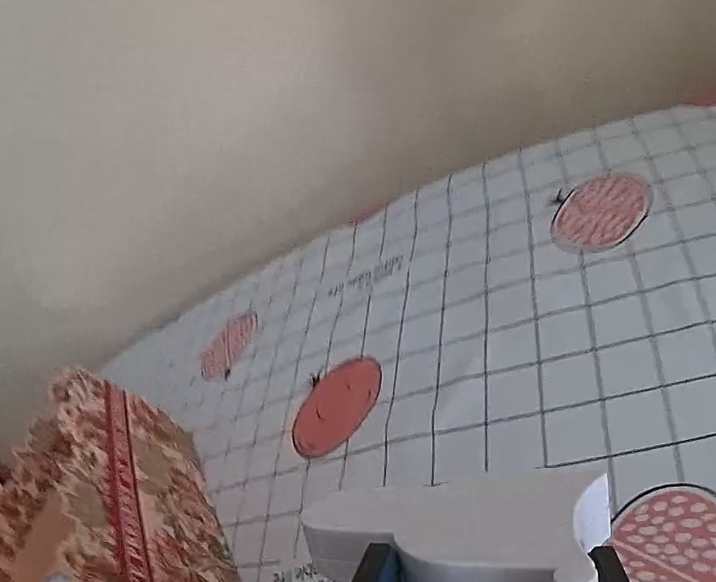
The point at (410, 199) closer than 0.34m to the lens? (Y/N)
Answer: N
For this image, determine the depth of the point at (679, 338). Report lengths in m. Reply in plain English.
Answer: The point at (679, 338) has a depth from the camera of 0.209m.
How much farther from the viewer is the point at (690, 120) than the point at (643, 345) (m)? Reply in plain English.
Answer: The difference in camera distance, the point at (690, 120) minus the point at (643, 345), is 0.087m.
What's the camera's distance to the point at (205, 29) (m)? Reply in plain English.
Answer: From the viewpoint of this photo, the point at (205, 29) is 0.413m away.
